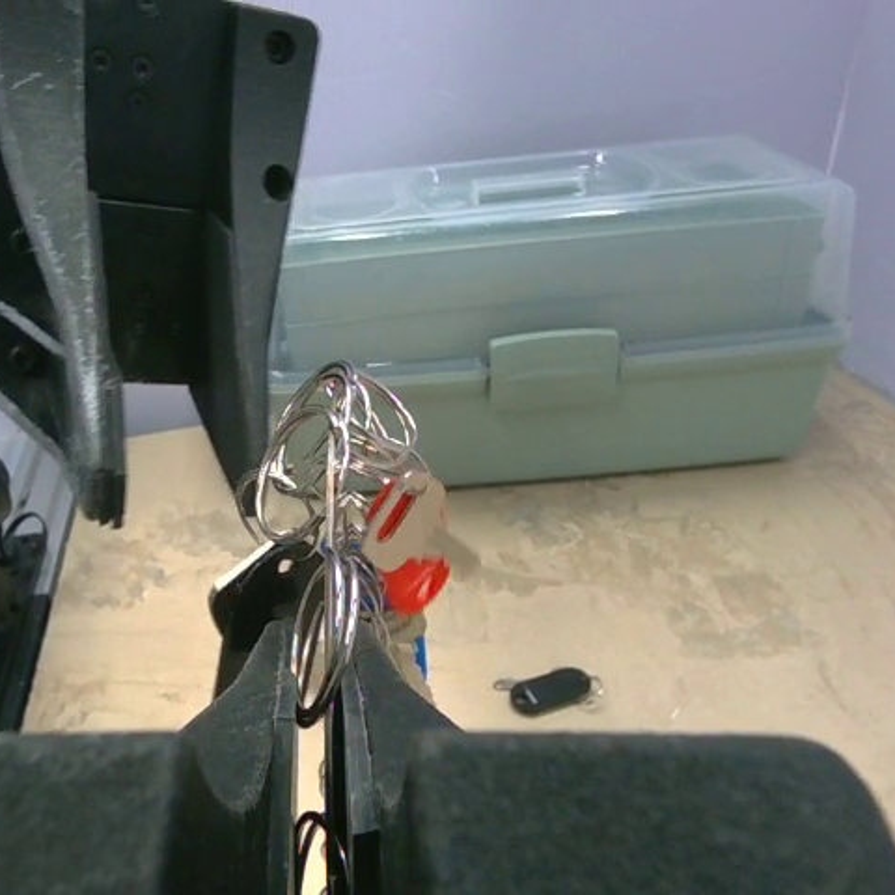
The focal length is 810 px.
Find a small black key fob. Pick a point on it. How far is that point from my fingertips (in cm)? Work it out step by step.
Where the fingertips would meet: pixel (321, 602), depth ≈ 14.8 cm
Small black key fob: pixel (562, 688), depth ≈ 46.6 cm
Forward = object depth - fingertip depth = 46.6 - 14.8 = 31.8 cm
Right of the fingertips ≈ 13.5 cm
Down from the fingertips ≈ 10.7 cm
Total distance = sqrt(forward^2 + right^2 + down^2) = sqrt(31.8^2 + 13.5^2 + 10.7^2) = 36.2 cm
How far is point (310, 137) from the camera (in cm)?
70.8
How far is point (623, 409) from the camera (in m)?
0.593
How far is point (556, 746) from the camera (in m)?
0.034
